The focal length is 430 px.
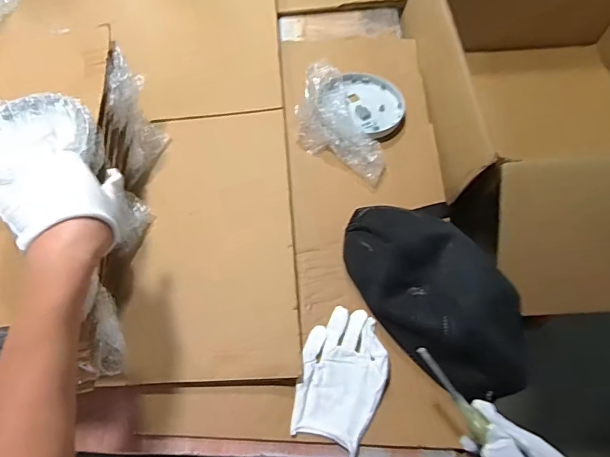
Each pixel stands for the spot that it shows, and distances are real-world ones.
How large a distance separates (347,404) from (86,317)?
30.8 cm

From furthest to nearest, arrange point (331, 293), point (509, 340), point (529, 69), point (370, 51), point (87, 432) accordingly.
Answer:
point (529, 69) → point (370, 51) → point (331, 293) → point (509, 340) → point (87, 432)

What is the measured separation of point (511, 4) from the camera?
106.6cm

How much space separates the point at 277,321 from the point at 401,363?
0.16 meters

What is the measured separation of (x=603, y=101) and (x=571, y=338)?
1.959 feet

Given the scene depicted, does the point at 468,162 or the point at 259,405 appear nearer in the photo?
the point at 259,405

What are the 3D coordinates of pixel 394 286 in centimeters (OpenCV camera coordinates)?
(10.3, 7.1, 52.9)

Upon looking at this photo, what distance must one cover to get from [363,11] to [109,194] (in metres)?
0.68

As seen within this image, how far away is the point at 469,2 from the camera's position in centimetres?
109.1

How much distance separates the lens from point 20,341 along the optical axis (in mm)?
292

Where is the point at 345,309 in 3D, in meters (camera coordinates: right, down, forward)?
(0.049, 0.105, 0.559)

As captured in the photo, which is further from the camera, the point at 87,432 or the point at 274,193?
the point at 274,193

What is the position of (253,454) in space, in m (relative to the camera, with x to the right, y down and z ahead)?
(-0.060, 0.258, 0.468)

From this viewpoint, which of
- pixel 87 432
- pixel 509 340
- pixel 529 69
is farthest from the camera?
pixel 529 69

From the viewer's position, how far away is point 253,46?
0.79m

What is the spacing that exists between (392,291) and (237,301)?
191mm

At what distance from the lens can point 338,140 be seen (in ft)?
2.20

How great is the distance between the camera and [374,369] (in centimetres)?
51.9

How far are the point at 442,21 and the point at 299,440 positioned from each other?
2.226 feet

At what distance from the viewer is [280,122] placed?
0.69 m

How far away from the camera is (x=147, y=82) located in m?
0.74

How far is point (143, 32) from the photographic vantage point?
82.1 cm

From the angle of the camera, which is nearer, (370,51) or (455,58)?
(455,58)
